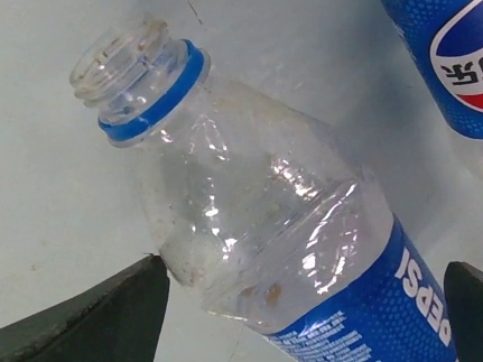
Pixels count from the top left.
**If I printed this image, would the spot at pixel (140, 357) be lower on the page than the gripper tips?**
yes

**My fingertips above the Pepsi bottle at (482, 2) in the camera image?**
no

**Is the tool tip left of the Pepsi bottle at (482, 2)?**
yes

